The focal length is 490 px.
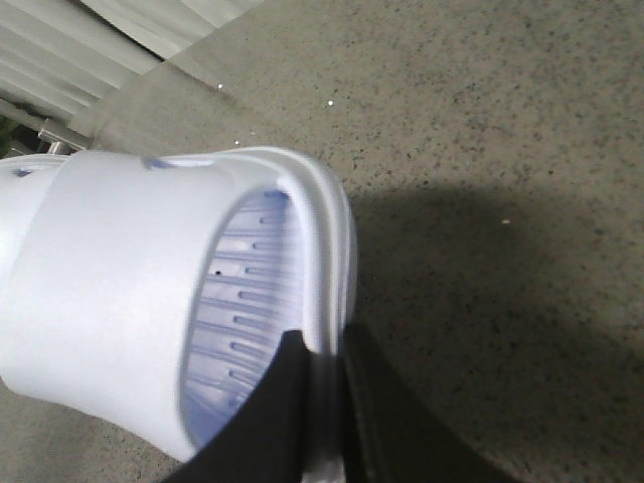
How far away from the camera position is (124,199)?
14.2 centimetres

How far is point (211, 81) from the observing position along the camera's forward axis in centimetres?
60.3

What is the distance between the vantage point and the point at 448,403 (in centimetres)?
19.7

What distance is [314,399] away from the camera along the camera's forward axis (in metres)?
0.082

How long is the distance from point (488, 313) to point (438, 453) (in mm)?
144

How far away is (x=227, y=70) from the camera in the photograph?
0.572 meters

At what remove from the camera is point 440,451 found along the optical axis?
0.219 feet

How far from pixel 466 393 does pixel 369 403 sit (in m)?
0.128

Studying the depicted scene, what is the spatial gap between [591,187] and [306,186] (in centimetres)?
12.7

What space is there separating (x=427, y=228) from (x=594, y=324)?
0.091 m

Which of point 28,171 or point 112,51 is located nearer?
point 28,171

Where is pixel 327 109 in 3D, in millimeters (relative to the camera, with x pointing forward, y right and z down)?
(364, 1, -90)

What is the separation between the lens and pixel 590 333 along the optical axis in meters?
0.169

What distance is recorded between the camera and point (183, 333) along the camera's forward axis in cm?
11.9

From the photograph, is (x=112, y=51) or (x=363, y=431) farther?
(x=112, y=51)

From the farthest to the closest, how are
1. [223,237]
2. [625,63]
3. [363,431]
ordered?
[625,63]
[223,237]
[363,431]

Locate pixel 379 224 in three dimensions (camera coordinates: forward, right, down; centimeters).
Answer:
(27.0, 3.0, -0.3)

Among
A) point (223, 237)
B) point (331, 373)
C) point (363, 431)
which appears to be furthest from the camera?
point (223, 237)

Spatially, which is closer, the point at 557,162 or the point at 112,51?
the point at 557,162

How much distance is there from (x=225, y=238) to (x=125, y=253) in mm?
31

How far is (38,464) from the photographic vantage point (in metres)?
0.508

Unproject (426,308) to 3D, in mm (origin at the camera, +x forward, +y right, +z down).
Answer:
(224, 46, 35)

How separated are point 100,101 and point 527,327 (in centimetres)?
123.1
